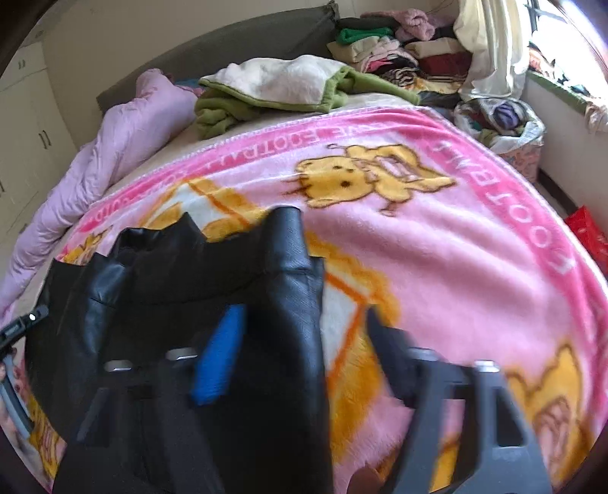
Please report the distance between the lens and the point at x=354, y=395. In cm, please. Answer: 12.7 cm
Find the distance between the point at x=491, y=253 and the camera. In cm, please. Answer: 16.4 cm
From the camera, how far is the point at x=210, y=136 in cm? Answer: 64.3 cm
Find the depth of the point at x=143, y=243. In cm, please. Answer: 27.9 cm
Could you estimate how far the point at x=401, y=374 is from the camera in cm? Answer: 6.6 cm
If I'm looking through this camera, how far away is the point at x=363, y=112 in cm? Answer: 48.6 cm
